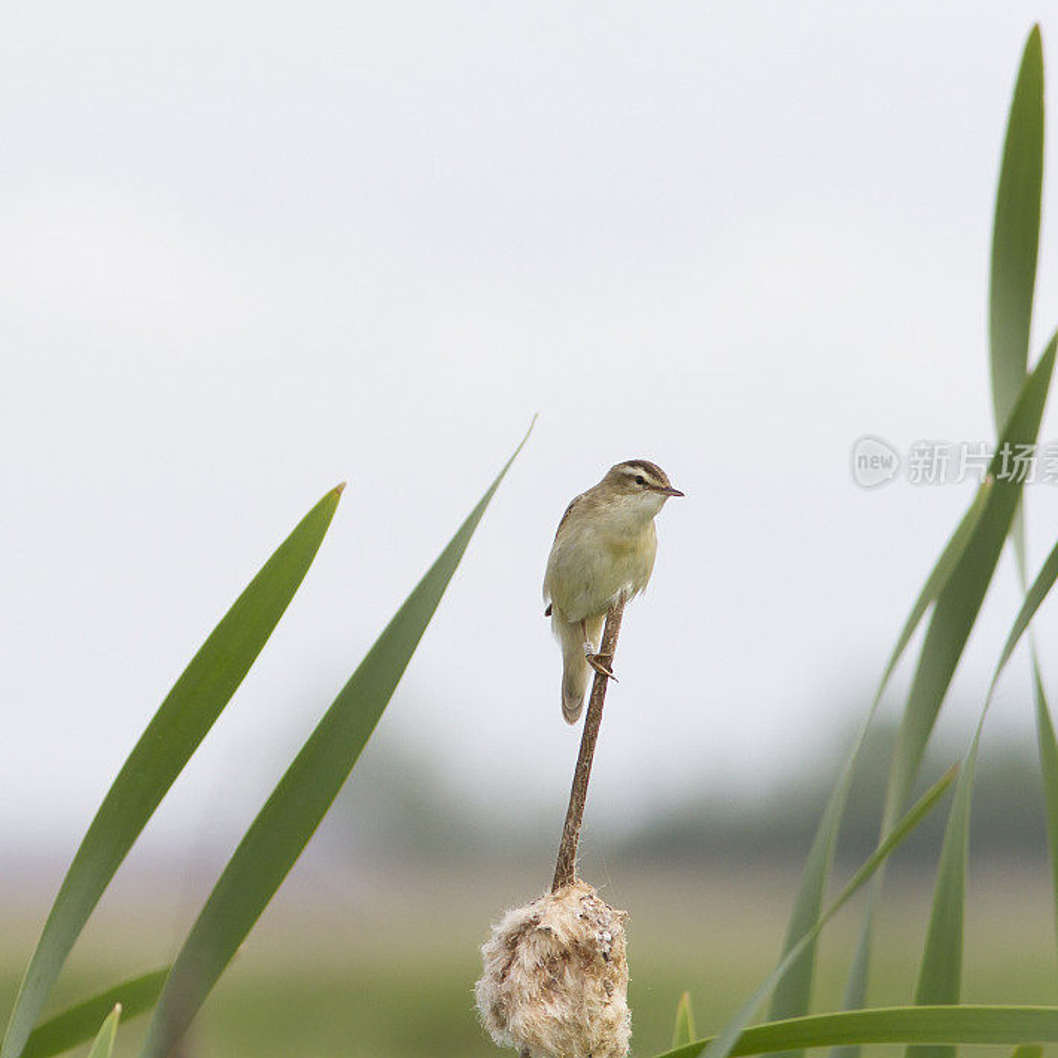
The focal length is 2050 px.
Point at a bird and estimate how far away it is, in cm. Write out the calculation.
Location: (599, 565)
Opposite edges: (564, 717), (635, 458)
Size in the image = √((635 − 564)² + (717 − 458)²) = 269 px
Actual size ≈ 12.5 cm
Distance = focal length × actual size ÷ size in the image = 2050 × 12.5 ÷ 269 = 95.3 cm
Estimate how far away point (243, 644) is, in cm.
61.7
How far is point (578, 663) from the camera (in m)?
0.980
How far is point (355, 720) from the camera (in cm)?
60.5
